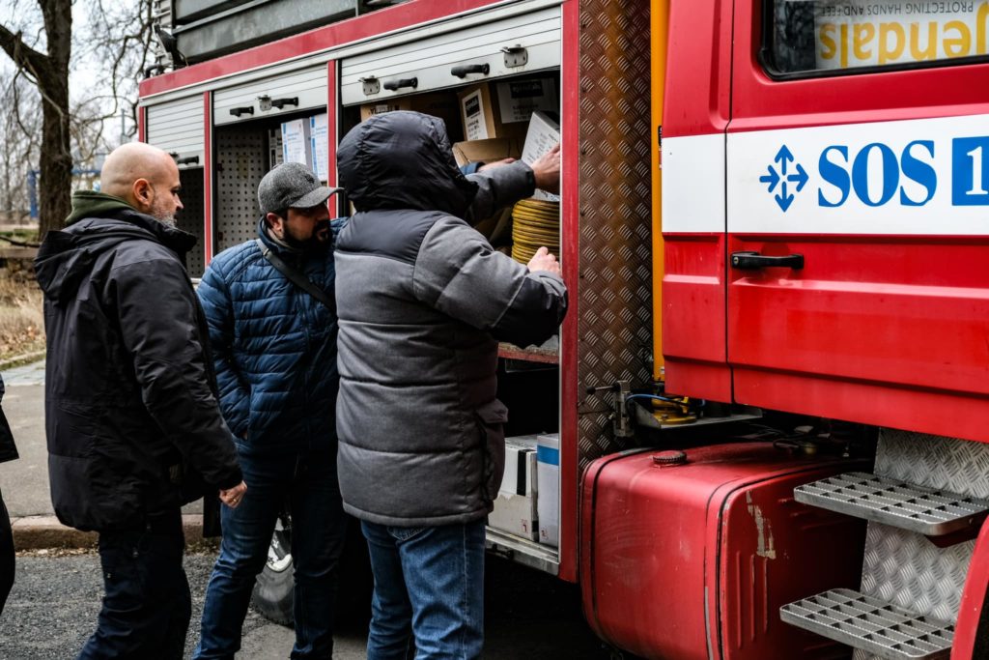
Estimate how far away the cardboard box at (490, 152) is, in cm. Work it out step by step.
Edge pixels: (454, 156), (516, 148)
Physical size ≈ 21.3 cm
Size in the image = √((516 - 454)² + (156 - 148)²) = 63 px
Focal length ≈ 1130 px
Distance from the camera = focal length · physical size / size in the image = 1130 · 21.3 / 63 = 382.0 cm
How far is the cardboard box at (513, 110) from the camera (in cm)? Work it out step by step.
Edge pixels: (460, 114), (558, 101)
Physical size ≈ 32.3 cm
Size in the image = √((558 - 460)² + (114 - 101)²) = 99 px
Distance from the camera = focal length · physical size / size in the image = 1130 · 32.3 / 99 = 368.7 cm
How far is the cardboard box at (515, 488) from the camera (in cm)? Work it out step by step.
Edge pixels: (513, 436), (513, 535)
Physical size ≈ 29.5 cm
Size in the image = 535 - 436 = 99 px
Distance from the camera = focal length · physical size / size in the image = 1130 · 29.5 / 99 = 336.7 cm
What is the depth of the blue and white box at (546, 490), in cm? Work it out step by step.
Edge pixels: (548, 434), (548, 546)
Physical size ≈ 32.4 cm
Size in the image = 546 - 434 = 112 px
Distance from the camera = focal length · physical size / size in the image = 1130 · 32.4 / 112 = 326.9 cm
